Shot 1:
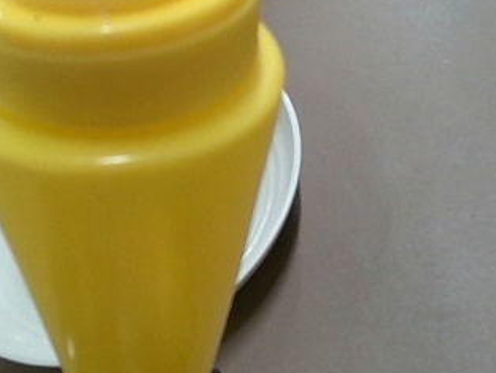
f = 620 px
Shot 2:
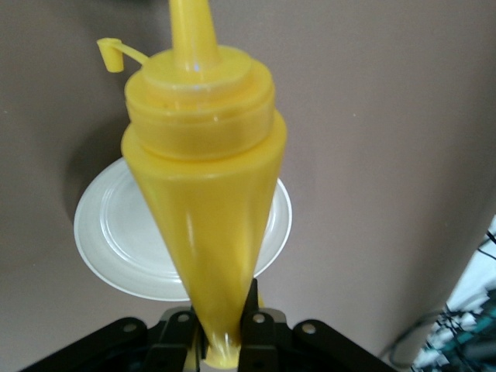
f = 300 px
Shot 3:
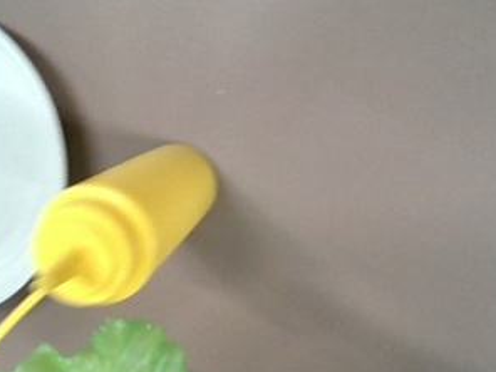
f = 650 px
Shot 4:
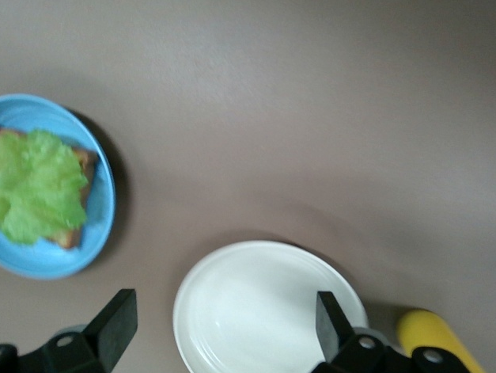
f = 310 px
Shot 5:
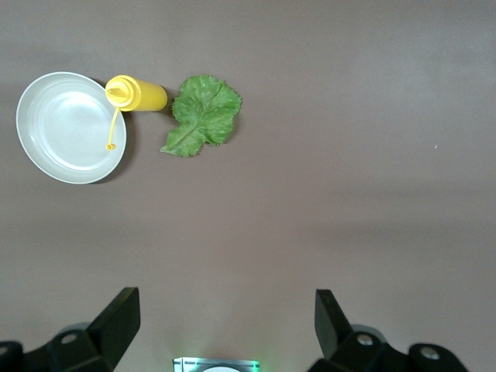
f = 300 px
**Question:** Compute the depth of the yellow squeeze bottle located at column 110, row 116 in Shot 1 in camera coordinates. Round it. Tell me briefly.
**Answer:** Estimated at 0.07 m.

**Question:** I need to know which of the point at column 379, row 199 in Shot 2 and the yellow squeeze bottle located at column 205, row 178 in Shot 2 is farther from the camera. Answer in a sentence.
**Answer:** The point at column 379, row 199 in Shot 2 sits farther back.

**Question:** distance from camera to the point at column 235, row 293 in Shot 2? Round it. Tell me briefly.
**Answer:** 0.11 m or so.

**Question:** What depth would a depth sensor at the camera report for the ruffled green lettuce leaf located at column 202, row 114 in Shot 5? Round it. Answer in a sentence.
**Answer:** That's 0.53 m.

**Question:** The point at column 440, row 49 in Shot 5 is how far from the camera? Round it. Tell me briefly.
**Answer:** 0.50 m or so.

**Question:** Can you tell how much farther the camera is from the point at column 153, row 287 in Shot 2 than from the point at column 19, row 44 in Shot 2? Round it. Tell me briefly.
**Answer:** 0.13 m, approximately.

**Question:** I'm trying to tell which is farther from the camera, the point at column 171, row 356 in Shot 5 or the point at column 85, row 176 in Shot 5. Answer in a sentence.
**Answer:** I think the point at column 171, row 356 in Shot 5.

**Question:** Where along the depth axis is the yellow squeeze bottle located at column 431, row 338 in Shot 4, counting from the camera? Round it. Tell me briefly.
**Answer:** Approximately 0.27 m.

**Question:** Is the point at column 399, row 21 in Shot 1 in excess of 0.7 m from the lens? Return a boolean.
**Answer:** False

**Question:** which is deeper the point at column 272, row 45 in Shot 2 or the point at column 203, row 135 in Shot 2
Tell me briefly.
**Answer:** Looks like the point at column 272, row 45 in Shot 2.

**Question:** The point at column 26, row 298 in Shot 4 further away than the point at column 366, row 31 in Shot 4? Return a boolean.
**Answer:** True

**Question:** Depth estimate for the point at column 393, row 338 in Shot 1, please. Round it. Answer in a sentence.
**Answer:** The point at column 393, row 338 in Shot 1 sits about 0.25 m away.

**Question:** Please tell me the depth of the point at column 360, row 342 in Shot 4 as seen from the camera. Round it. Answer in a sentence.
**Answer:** It's 0.10 m away.

